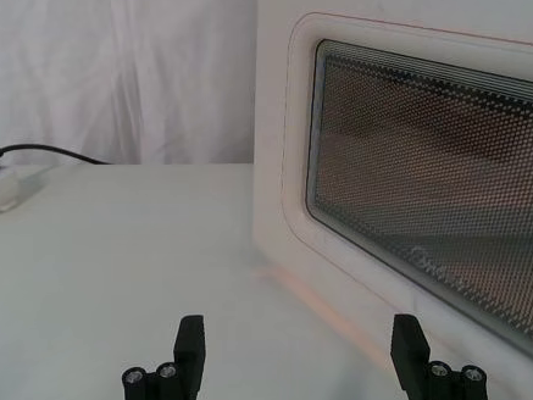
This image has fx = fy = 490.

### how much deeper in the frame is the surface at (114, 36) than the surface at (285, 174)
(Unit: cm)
23.2cm

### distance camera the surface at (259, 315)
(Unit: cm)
36.0cm

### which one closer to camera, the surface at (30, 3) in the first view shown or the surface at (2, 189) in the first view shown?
the surface at (2, 189) in the first view shown

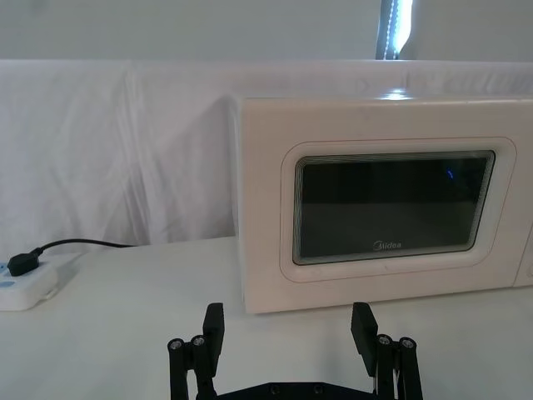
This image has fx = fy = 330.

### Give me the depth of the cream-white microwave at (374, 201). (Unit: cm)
36.2cm

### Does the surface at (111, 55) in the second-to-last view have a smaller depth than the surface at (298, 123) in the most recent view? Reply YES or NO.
NO

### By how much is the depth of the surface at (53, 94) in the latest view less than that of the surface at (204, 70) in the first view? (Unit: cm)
11.3cm

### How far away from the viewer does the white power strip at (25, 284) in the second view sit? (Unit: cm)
41.0cm

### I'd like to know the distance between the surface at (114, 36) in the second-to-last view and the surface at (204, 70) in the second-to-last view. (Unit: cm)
12.1cm

